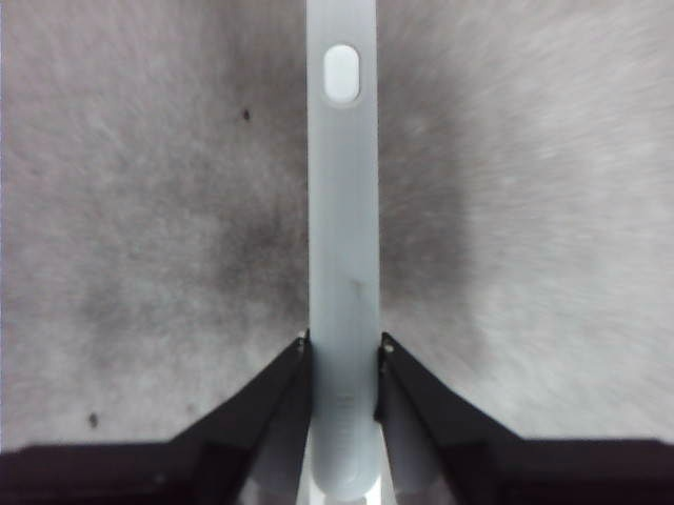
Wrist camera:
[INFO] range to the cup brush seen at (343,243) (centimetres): 11.6
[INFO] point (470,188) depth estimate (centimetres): 18.0
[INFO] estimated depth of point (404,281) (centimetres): 17.4
